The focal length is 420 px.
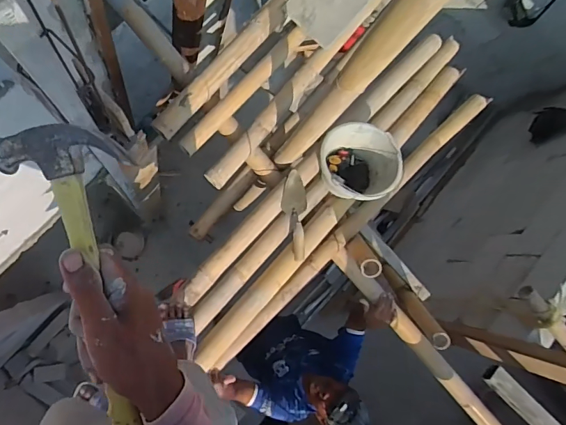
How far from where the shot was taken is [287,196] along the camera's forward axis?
4.545 ft

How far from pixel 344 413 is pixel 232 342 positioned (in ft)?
1.738

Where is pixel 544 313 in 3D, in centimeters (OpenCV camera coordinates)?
(92.8, 36.1, 167.6)

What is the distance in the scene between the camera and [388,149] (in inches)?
52.98

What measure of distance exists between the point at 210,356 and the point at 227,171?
58.6 centimetres

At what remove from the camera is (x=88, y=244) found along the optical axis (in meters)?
0.328

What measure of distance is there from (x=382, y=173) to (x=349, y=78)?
551mm

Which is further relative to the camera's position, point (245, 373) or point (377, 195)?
point (245, 373)

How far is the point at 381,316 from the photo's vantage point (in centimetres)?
149.6

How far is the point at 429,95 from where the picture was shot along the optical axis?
1.581 meters

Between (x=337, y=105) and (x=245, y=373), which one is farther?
(x=245, y=373)

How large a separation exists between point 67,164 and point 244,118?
111.1 centimetres

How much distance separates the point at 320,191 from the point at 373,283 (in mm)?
360

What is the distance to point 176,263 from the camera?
2.722 meters

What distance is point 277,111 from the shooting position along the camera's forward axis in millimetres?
1417

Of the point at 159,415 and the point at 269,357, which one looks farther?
the point at 269,357

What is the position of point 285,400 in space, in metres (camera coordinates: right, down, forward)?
(0.001, 0.737, 1.685)

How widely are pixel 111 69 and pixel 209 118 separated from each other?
0.364 meters

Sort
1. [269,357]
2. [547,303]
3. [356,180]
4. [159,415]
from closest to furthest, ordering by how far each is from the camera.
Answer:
[159,415] < [356,180] < [547,303] < [269,357]

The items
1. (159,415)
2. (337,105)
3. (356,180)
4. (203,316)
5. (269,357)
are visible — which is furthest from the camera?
(269,357)

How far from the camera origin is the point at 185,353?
121.6 cm

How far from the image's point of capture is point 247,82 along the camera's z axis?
4.579ft

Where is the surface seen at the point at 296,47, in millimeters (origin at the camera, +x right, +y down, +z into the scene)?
(40, -565, 1446)
